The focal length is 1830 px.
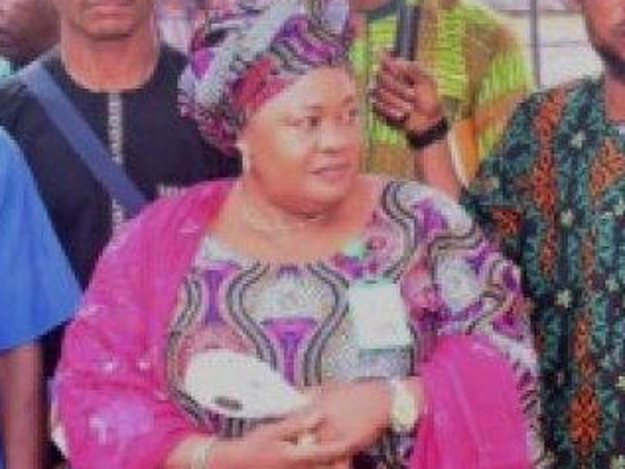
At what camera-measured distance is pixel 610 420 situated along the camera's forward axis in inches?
129

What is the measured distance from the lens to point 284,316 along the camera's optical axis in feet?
9.30

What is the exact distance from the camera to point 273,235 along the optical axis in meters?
2.92

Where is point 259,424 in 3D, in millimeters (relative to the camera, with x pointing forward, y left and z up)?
(2803, 81, -290)

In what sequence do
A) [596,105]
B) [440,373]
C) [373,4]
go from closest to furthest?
[440,373] → [596,105] → [373,4]

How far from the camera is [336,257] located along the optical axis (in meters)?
2.88

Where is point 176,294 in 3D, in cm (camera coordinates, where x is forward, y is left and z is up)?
(288, 21, -9)

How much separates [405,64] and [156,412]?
97 cm

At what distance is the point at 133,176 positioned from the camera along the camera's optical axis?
3.51 meters

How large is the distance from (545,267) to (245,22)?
31.8 inches

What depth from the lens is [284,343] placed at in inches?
111

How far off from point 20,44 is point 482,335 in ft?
7.33

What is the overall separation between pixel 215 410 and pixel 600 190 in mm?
909

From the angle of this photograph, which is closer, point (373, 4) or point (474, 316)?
point (474, 316)

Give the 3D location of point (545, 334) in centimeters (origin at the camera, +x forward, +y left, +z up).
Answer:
(337, -43, -18)

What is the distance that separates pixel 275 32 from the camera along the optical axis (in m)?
2.88

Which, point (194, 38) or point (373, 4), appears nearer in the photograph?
point (194, 38)

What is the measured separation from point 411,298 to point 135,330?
0.43 meters

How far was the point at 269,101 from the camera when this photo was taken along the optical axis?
2880 millimetres

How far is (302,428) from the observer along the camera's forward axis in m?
2.72

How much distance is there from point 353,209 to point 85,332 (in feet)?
1.53

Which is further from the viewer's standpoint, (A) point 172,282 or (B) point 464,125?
(B) point 464,125

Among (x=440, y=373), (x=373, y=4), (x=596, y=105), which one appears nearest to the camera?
(x=440, y=373)
